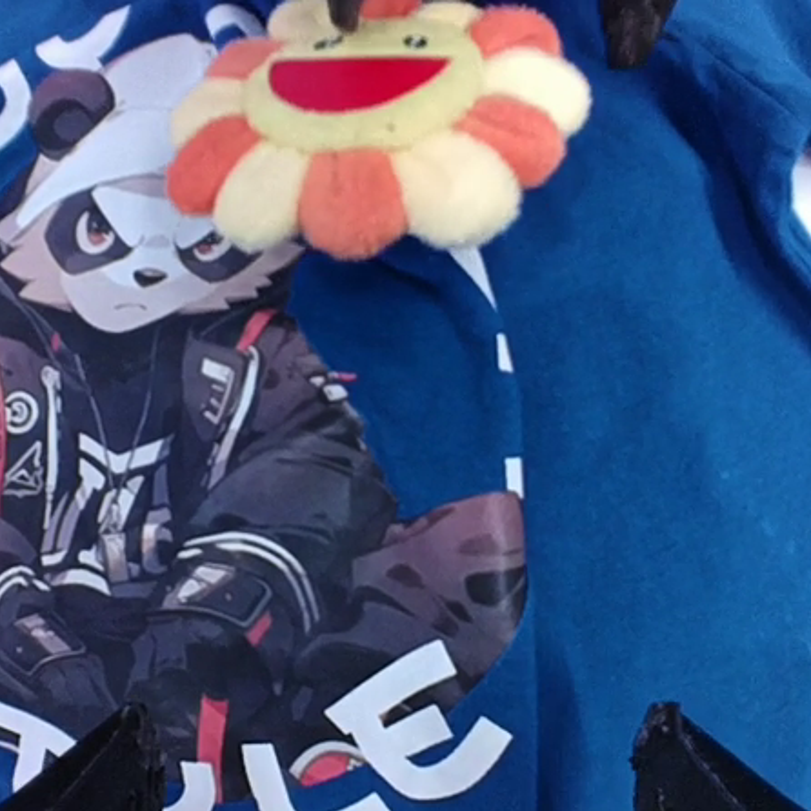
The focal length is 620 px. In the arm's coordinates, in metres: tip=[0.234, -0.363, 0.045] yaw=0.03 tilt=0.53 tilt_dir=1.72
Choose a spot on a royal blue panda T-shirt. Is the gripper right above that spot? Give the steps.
Royal blue panda T-shirt: at (148, 462)
Where the gripper would land: (404, 706)
Gap right in the picture ≈ -0.055 m
Gap up in the picture ≈ 0.048 m
Picture right, in the arm's axes = (cos(yaw), sin(yaw)) = (cos(0.03), sin(0.03)) = (1.000, 0.030)
Picture up, in the arm's axes = (-sin(yaw), cos(yaw)) = (-0.030, 1.000)
Move = gap right × picture right + gap up × picture up = -0.055 × (1.000, 0.030) + 0.048 × (-0.030, 1.000) = (-0.056, 0.046) m
Goal = tip + move = (0.234, -0.363) + (-0.056, 0.046) = (0.178, -0.317) m
Length of the move = √((-0.056)² + 0.046²) = 0.072 m
Lined up (within 0.02 m)? 0.072 ≥ 0.02, so no
